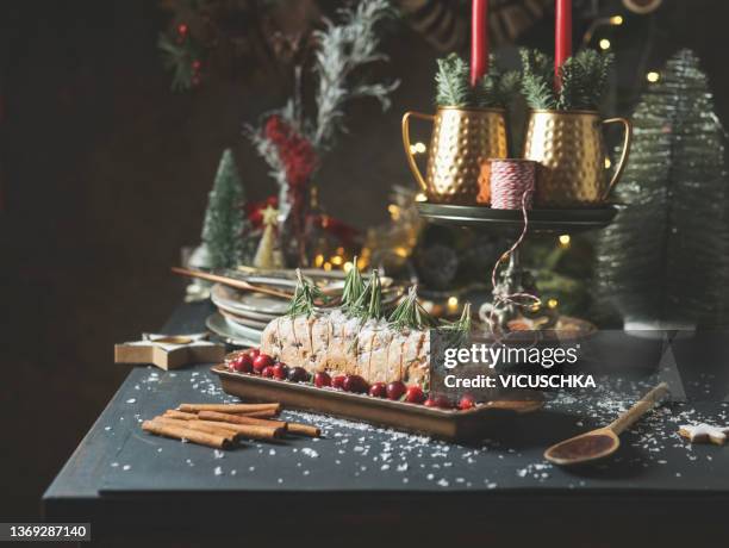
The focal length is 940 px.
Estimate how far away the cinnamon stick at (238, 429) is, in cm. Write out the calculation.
Edges: (194, 422), (279, 431)
True span ≈ 9.7 cm
Span in pixels = √((279 - 194)² + (431 - 422)²) = 85 px
Depth = focal length × true span / span in pixels = 940 × 9.7 / 85 = 107.3 cm
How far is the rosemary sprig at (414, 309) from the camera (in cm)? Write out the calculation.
Edges: (408, 288), (428, 328)
True span ≈ 5.4 cm
Span in pixels = √((428 - 408)² + (328 - 288)²) = 45 px
Depth = focal length × true span / span in pixels = 940 × 5.4 / 45 = 112.8 cm
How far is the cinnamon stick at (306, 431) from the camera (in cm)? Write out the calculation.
Edges: (286, 426), (321, 433)
True span ≈ 4.1 cm
Span in pixels = √((321 - 286)² + (433 - 426)²) = 36 px
Depth = focal length × true span / span in pixels = 940 × 4.1 / 36 = 107.1 cm
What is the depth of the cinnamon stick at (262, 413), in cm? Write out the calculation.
Edges: (239, 414), (280, 410)
True span ≈ 5.1 cm
Span in pixels = √((280 - 239)² + (414 - 410)²) = 41 px
Depth = focal length × true span / span in pixels = 940 × 5.1 / 41 = 116.9 cm
